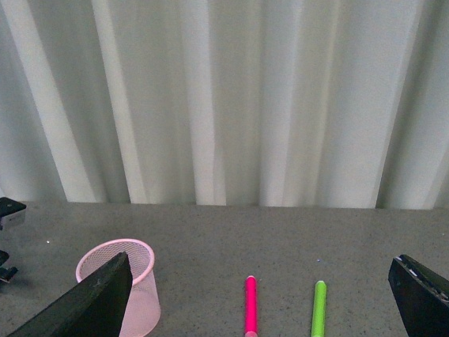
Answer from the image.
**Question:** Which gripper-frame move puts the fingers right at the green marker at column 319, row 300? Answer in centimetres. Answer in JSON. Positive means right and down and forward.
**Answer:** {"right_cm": 11.4, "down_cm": 27.0, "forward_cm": 22.1}

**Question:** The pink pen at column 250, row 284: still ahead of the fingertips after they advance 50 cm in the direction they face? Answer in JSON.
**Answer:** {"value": false}

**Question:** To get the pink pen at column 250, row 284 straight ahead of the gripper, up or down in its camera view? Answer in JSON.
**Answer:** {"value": "down"}

